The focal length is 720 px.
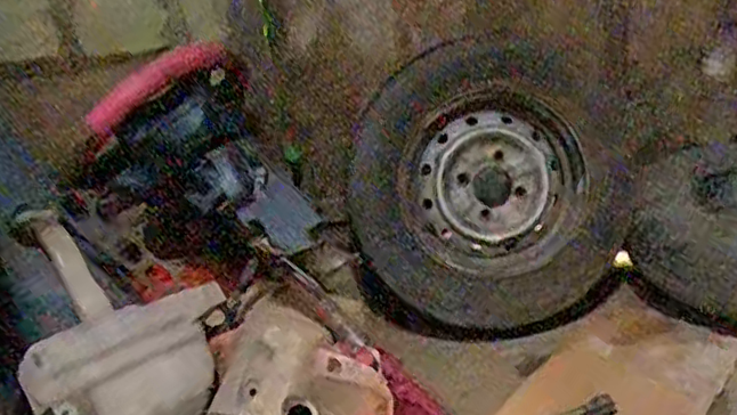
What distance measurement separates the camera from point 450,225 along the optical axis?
4.393ft

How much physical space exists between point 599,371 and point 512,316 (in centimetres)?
20.4

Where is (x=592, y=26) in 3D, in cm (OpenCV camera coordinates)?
(42.8, -34.5, 136.8)

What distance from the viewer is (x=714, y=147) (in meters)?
1.424

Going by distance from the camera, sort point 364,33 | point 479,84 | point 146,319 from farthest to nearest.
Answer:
point 479,84, point 364,33, point 146,319

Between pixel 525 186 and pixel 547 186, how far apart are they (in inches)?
1.65

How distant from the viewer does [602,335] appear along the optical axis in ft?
4.365

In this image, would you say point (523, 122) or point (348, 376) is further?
point (523, 122)

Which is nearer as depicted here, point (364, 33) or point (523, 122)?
point (364, 33)

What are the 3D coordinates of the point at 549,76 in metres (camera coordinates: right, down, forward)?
(0.346, -0.250, 1.372)

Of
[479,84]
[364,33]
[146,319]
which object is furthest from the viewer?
[479,84]

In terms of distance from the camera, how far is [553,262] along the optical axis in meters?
1.386

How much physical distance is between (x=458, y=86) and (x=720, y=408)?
0.690 meters

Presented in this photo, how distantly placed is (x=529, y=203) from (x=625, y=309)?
27.8cm

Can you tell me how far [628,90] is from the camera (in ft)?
4.661

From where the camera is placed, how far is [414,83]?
1238 millimetres

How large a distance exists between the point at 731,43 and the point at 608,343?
0.633m

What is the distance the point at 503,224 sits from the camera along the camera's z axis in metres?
1.354

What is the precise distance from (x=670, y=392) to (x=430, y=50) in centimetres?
69.1

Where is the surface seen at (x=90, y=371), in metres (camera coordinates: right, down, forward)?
(-0.348, 0.205, 0.896)

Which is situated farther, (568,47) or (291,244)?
(568,47)

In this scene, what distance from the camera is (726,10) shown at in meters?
1.379

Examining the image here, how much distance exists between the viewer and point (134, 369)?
36.86 inches
